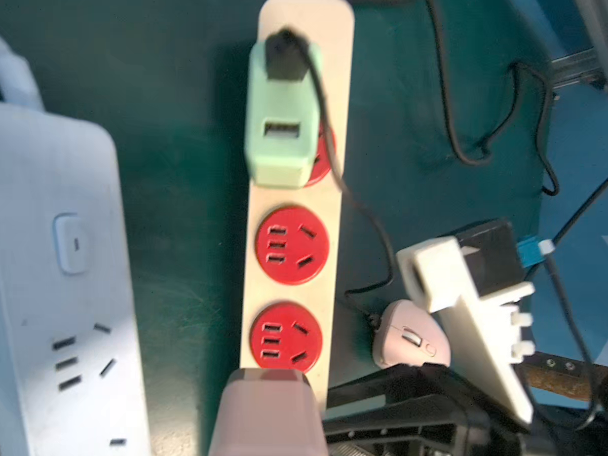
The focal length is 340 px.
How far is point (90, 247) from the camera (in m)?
0.117
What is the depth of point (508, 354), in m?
0.162
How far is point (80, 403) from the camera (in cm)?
11.7
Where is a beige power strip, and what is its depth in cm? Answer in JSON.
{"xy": [317, 15], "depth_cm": 15.2}
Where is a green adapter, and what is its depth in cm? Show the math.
Pixel: (283, 108)
Opposite edges: (247, 108), (319, 112)
Size in pixels = sqrt((319 - 247)^2 + (112 - 108)^2) = 72 px
Physical size ≈ 2.9 cm
Depth = focal length * physical size / size in pixels = 340 * 2.9 / 72 = 13.7 cm
